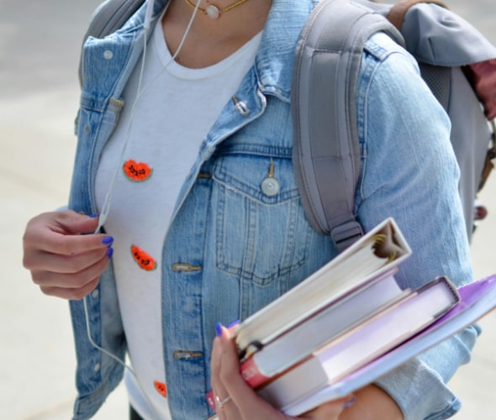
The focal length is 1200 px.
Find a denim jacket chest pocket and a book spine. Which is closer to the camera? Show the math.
Denim jacket chest pocket: at (258, 213), depth ≈ 119.6 cm
Book spine: at (252, 373), depth ≈ 103.0 cm
Comparison: 103.0 < 119.6
Answer: book spine
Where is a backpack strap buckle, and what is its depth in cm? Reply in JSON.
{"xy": [346, 234], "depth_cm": 115.7}
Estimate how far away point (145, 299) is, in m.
1.308
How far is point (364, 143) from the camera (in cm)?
114.0
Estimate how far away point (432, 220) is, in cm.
112.5
